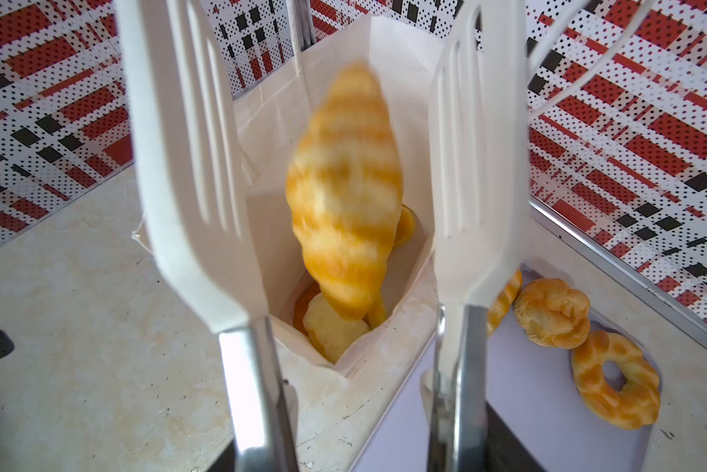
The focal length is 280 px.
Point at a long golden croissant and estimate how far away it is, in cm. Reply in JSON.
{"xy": [343, 185], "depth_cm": 14.0}
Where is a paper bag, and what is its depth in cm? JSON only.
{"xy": [400, 52], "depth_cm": 21.3}
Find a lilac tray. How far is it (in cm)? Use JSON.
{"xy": [591, 454], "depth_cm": 32.5}
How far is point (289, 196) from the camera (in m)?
0.152
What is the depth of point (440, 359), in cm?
7.1
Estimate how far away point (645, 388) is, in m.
0.336
